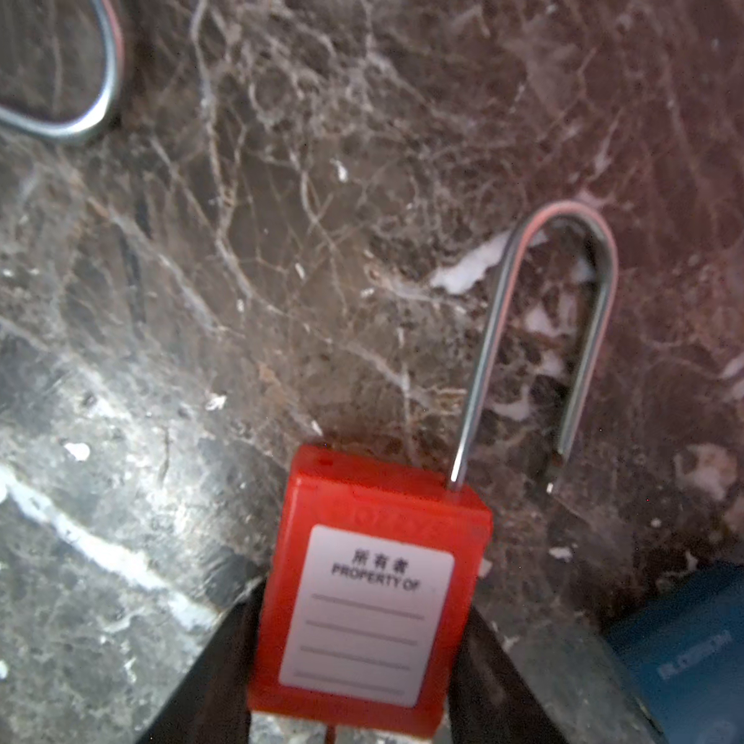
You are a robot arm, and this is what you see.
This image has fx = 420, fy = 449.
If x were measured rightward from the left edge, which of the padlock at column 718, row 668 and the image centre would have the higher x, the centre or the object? the object
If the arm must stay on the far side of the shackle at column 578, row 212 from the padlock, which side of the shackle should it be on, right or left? left
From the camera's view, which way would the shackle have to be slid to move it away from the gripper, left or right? right
